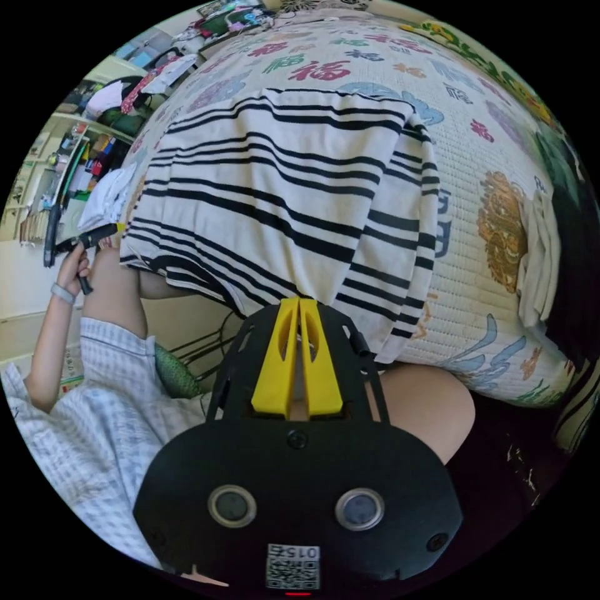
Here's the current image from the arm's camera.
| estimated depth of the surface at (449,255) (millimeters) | 121 |
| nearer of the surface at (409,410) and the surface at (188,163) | surface at (409,410) |
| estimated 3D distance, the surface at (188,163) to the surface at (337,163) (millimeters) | 209 |
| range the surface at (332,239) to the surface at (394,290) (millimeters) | 68 |
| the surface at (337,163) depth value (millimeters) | 127 |
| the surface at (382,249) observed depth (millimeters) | 134 |
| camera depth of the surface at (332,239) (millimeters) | 138 |
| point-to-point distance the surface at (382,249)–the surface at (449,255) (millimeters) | 66 |
